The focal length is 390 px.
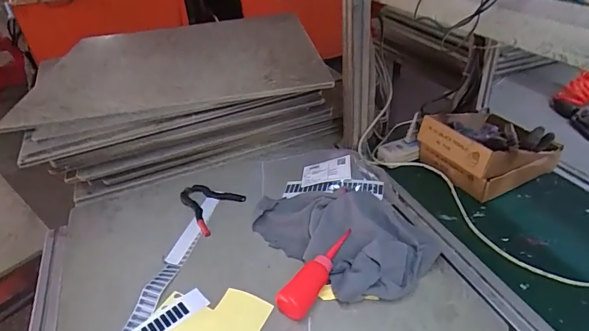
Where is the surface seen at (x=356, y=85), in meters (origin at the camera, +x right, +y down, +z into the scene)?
(0.136, -0.176, 0.860)

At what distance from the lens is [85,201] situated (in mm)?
838

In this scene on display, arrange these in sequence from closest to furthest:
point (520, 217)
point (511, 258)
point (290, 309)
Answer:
point (290, 309)
point (511, 258)
point (520, 217)

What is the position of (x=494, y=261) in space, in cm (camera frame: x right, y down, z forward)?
(32.7, 15.7, 64.3)

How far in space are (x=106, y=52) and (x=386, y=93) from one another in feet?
2.331

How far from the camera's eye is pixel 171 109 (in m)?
0.790

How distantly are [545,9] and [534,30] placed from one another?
25 millimetres

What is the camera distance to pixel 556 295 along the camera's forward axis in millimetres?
584

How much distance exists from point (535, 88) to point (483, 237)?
0.807 meters

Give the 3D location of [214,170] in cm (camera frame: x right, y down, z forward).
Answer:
(-19.0, 1.2, 92.7)

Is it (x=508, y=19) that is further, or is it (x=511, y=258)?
(x=511, y=258)

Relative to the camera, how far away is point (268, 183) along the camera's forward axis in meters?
0.887

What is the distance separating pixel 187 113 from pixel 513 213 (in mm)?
660

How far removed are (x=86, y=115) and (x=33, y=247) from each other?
0.917 feet

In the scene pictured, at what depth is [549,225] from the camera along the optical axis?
696mm

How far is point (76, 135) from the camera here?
778mm

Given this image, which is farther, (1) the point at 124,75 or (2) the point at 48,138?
(1) the point at 124,75

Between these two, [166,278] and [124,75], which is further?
[124,75]

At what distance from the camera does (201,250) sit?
70.9cm

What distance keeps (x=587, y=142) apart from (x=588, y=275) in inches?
16.84

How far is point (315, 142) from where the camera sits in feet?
3.178

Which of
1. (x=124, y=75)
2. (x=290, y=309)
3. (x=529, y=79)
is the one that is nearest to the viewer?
(x=290, y=309)

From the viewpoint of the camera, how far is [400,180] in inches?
32.84
